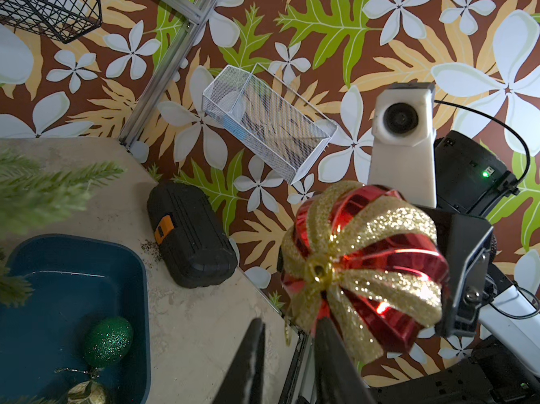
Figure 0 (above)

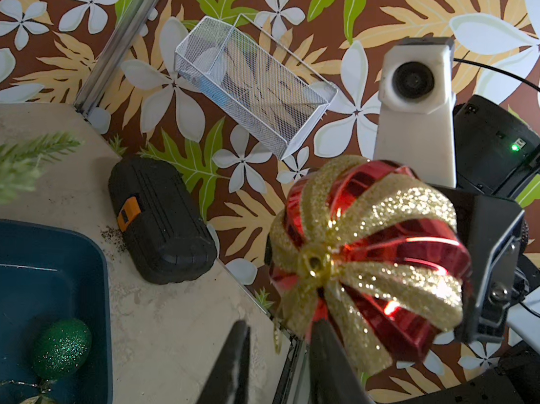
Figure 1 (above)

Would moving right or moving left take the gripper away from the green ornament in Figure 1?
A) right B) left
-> A) right
